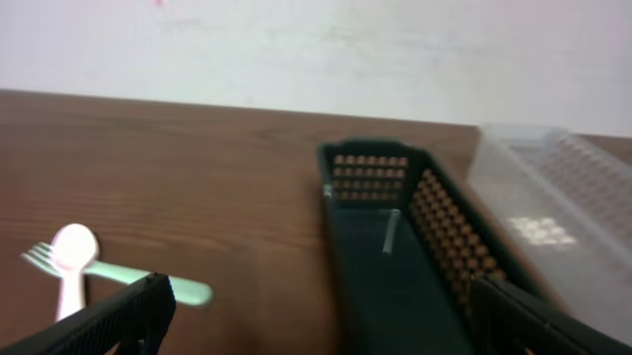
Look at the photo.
Q1. Is the white handle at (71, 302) closer to the image's left edge than to its right edge?
A1. yes

Q2. Suppose a half-photo thumbnail must include the white handle. Which half, right or left, should it show?
A2. left

